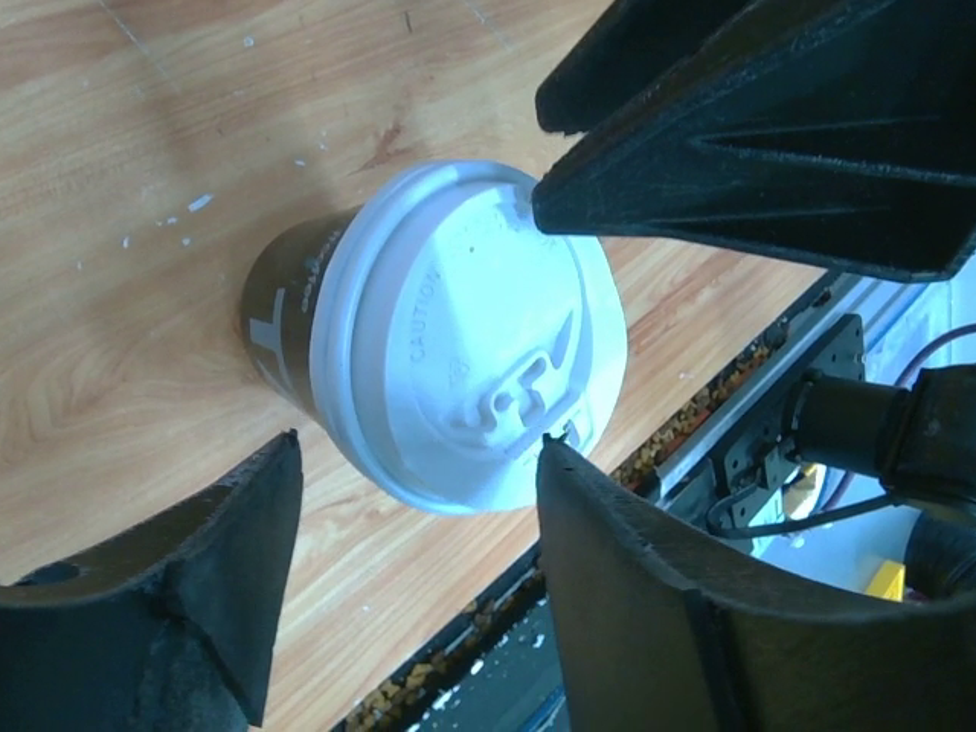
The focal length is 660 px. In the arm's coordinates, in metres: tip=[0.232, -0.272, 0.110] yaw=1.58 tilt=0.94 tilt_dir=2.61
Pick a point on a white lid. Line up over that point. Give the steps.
White lid: pixel (473, 349)
Where the gripper would land: (418, 449)
Offset right in the picture ~ 0.013 m
Offset up in the picture ~ 0.023 m
Picture right, in the arm's axes = (cos(yaw), sin(yaw)) = (cos(1.58), sin(1.58)) = (-0.009, 1.000)
Picture up, in the arm's axes = (-sin(yaw), cos(yaw)) = (-1.000, -0.009)
Move = offset right * picture right + offset up * picture up = 0.013 * (-0.009, 1.000) + 0.023 * (-1.000, -0.009) = (-0.023, 0.013) m
Goal = tip + move = (0.232, -0.272) + (-0.023, 0.013) = (0.209, -0.259) m
Distance to move = sqrt((-0.023)**2 + 0.013**2) = 0.026 m
Lined up before moving (within 0.02 m)? 0.026 >= 0.02, so no
